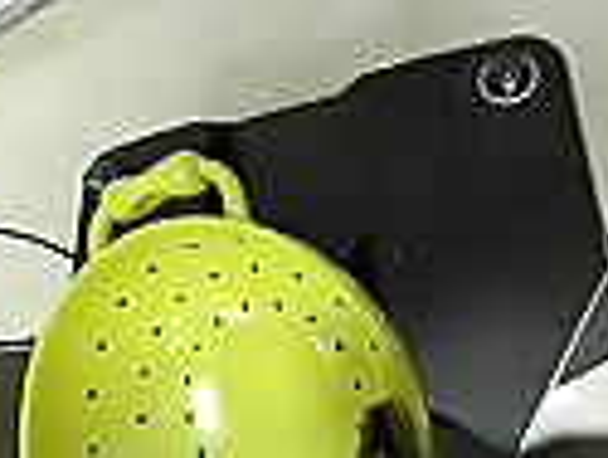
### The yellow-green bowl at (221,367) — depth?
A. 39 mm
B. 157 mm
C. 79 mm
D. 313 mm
B.

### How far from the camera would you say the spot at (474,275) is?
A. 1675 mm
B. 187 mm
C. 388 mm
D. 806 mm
C.

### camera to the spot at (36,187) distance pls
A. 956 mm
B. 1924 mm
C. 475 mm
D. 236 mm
A.

